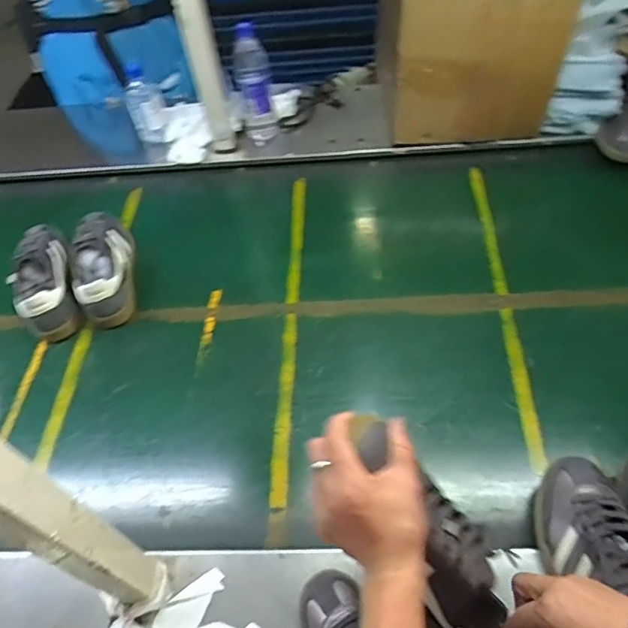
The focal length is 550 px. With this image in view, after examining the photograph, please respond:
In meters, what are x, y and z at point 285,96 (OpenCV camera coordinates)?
(-0.065, -0.499, 1.252)

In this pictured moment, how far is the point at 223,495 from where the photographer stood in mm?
745

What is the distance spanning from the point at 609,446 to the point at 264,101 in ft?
3.79

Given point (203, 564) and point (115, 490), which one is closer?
point (203, 564)

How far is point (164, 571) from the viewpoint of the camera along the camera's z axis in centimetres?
65.1

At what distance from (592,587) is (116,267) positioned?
82.4 centimetres

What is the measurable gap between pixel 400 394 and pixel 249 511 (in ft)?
0.92

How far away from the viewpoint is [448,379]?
0.83 metres

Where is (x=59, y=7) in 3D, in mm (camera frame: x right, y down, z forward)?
(-565, -680, 1214)

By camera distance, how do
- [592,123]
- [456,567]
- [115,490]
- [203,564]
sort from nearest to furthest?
[456,567]
[203,564]
[115,490]
[592,123]

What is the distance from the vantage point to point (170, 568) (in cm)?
66.3

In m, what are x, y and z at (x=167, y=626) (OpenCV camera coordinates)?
(-0.165, 0.352, 0.615)

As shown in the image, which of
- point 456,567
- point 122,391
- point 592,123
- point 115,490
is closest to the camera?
point 456,567

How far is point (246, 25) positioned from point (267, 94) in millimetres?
132

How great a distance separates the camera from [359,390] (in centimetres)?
82.5

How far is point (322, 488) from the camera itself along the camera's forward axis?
45.0 cm

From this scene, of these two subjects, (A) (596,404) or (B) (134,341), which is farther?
(A) (596,404)

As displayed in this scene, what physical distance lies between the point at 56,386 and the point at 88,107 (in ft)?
2.72

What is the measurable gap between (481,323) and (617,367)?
1.470ft

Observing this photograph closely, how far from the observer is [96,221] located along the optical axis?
101.1 cm

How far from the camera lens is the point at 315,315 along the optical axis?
3.016 ft

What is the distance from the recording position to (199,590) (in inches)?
25.21
